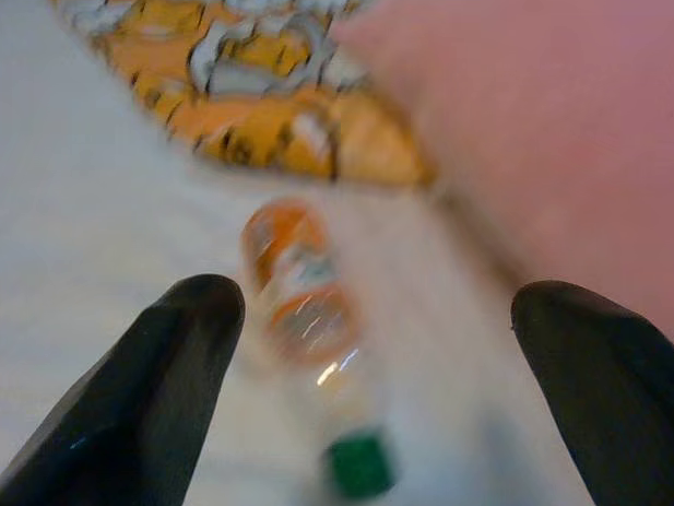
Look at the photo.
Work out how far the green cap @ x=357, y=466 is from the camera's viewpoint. 0.195 meters
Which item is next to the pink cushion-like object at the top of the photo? The orange and grey patterned fabric item
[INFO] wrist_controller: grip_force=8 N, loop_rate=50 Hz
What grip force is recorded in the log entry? The recorded grip force is 8 N.
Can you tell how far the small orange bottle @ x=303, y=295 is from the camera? 0.254 meters
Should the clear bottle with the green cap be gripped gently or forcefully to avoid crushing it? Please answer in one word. Gently
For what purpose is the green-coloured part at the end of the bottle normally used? Sealing the bottle
